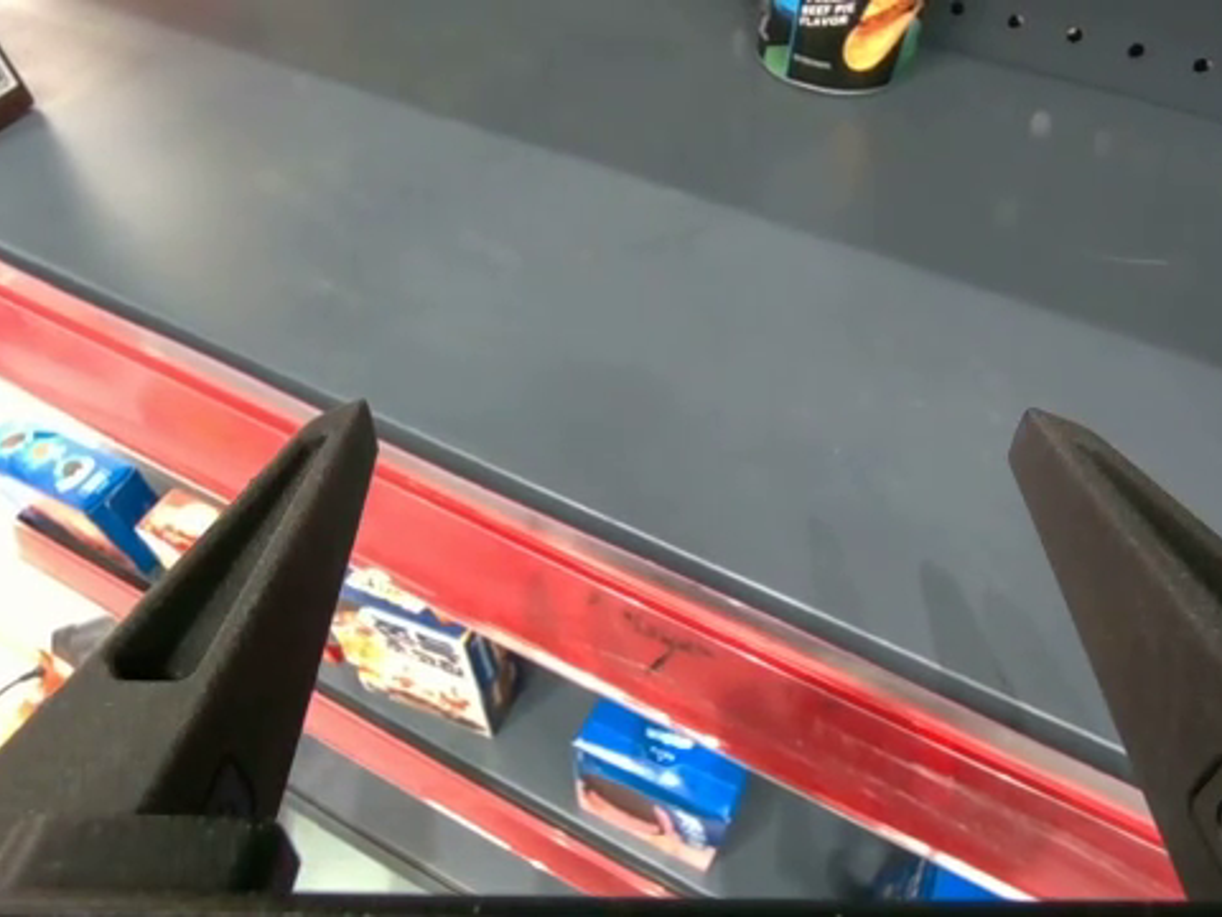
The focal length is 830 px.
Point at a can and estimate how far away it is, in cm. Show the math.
Location: (833, 42)
Opposite edges: (759, 47), (915, 47)
Apparent size = 915 − 759 = 156 px
True size ≈ 7.0 cm
Distance from the camera = focal length × true size ÷ apparent size = 830 × 7.0 ÷ 156 = 37.2 cm
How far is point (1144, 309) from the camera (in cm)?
28.7
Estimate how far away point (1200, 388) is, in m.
0.267
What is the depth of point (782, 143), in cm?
33.6
